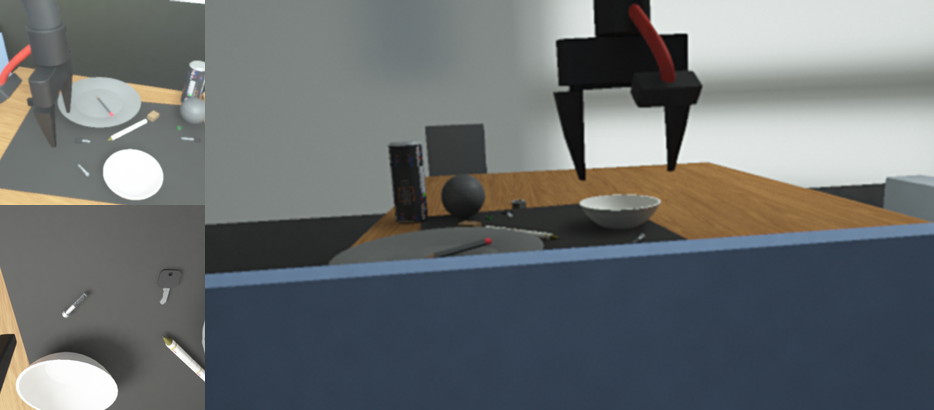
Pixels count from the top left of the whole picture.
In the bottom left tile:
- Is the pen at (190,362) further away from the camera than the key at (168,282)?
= Yes
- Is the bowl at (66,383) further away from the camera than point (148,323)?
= Yes
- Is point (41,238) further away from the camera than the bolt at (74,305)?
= No
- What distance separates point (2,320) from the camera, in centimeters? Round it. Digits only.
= 25
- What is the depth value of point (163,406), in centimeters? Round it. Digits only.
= 36
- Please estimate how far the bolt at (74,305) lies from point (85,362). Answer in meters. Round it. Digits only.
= 0.06
